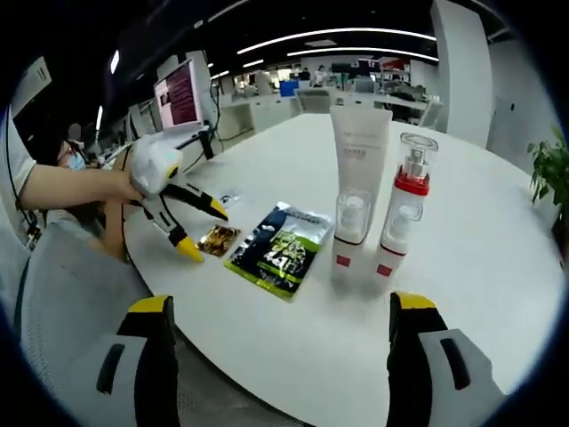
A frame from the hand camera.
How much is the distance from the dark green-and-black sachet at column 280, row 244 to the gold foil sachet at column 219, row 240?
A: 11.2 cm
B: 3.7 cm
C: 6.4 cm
A

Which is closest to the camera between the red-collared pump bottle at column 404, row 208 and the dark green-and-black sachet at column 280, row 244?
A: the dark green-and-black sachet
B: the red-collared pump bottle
B

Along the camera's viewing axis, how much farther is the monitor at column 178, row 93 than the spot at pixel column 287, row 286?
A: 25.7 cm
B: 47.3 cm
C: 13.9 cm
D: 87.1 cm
A

